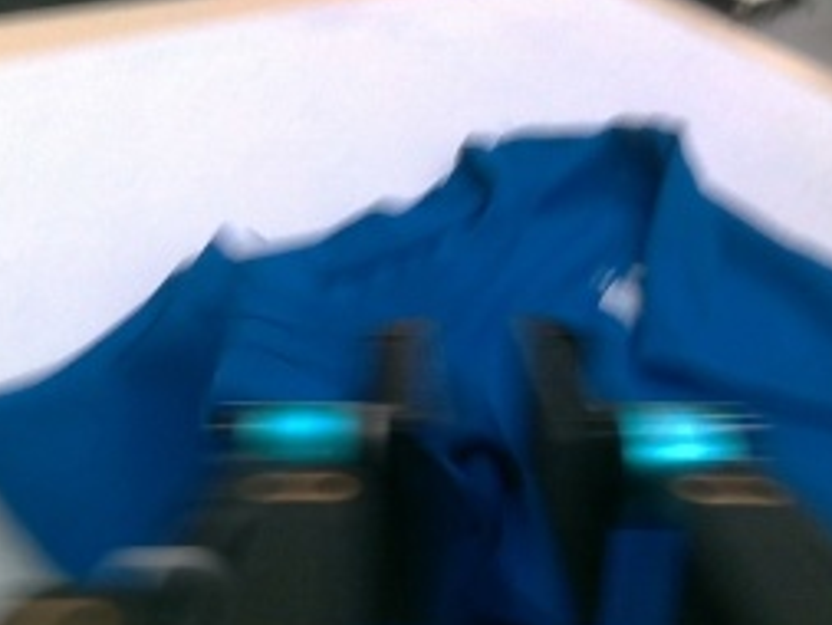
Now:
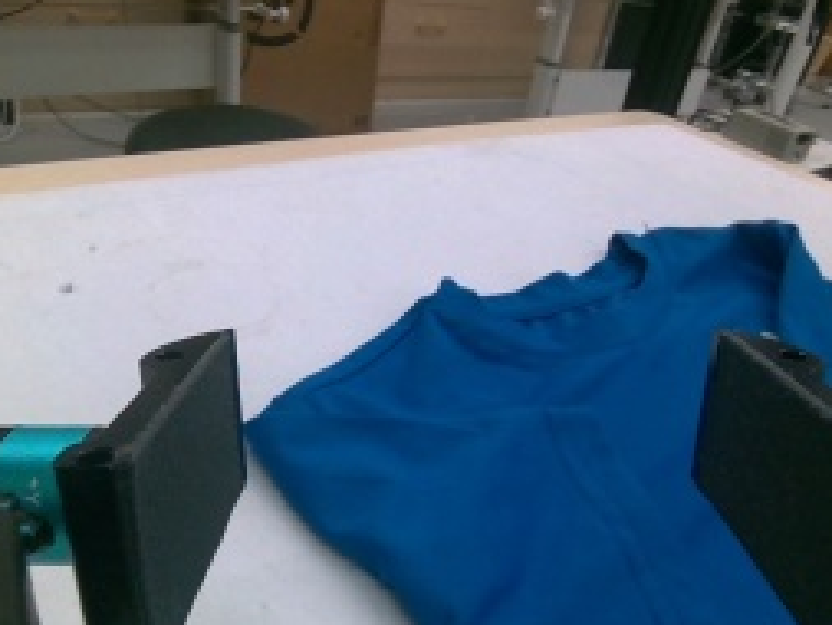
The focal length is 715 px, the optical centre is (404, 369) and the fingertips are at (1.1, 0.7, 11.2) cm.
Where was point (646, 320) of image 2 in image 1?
[484, 263]
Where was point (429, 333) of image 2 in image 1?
[175, 322]
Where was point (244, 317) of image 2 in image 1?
out of view
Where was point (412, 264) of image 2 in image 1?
[195, 202]
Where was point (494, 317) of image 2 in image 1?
[270, 287]
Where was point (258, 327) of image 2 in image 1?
out of view
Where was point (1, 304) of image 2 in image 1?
out of view
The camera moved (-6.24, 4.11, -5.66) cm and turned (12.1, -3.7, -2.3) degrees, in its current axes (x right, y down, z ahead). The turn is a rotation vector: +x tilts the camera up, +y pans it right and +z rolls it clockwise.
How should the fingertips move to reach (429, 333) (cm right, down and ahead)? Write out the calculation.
In image 1: (175, 322)
Lens distortion: small
With the camera's turn undone = (175, 322) rotated by (-12.1, 3.7, 2.3) degrees = (223, 465)
Disparity in x = 223 - 429 = -206 px
Pixels from centre = 223 - 404 = -181 px
Depth = (focal length * move right - pixels from centre * move ahead) / disparity = (715 * (-6.24) - (-181) * (-5.66)) / (-206) = (-4461.6 - 1024.46) / (-206) = -5486.06 / (-206) = 26.6 cm
Right of the camera = (x - centre x) * depth / focal length = (429 - 404) * 26.6 / 715 = 0.9 cm
Down from the camera = (y - centre y) * depth / focal length = (333 - 369) * 26.6 / 715 = -1.3 cm
From the fingertips = (right, down, depth) - fingertips = (0.9, -1.3, 26.6) - (1.1, 0.7, 11.2) = (-0.2, -2.0, 15.4) cm
Would closing now pinch that exact spot? no
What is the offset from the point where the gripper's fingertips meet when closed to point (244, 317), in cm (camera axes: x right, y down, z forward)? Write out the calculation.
In image 1: out of view, so can't triangulate
Depth ~ 27.1 cm
Right of the camera = (x - centre x) * depth / focal length = (244 - 404) * 27.1 / 715 = -6.1 cm
Down from the camera = (y - centre y) * depth / focal length = (317 - 369) * 27.1 / 715 = -2.0 cm
From the fingertips = (right, down, depth) - fingertips = (-6.1, -2.0, 27.1) - (1.1, 0.7, 11.2) = (-7.2, -2.7, 15.9) cm
Would closing now pinch that exact spot? no
